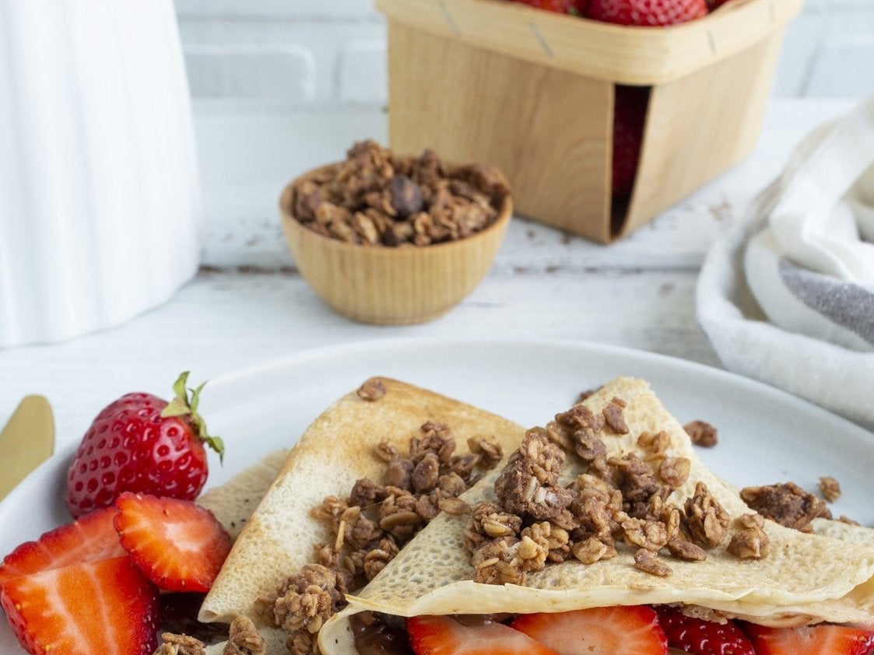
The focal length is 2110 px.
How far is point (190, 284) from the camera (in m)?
0.677
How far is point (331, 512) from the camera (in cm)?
52.8
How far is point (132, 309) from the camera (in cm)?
65.0
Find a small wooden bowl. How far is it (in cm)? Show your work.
Location: (391, 270)
Edges: (296, 263), (486, 274)
Span in pixels = sqrt((486 - 296)^2 + (274 - 263)^2) = 190 px
Actual span ≈ 5.7 cm
Depth = focal length * actual span / span in pixels = 2110 * 5.7 / 190 = 63.3 cm
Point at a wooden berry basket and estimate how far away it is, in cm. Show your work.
Location: (569, 92)
Edges: (390, 80), (763, 106)
Span in pixels = sqrt((763 - 390)^2 + (106 - 80)^2) = 374 px
Actual span ≈ 12.1 cm
Depth = focal length * actual span / span in pixels = 2110 * 12.1 / 374 = 68.3 cm
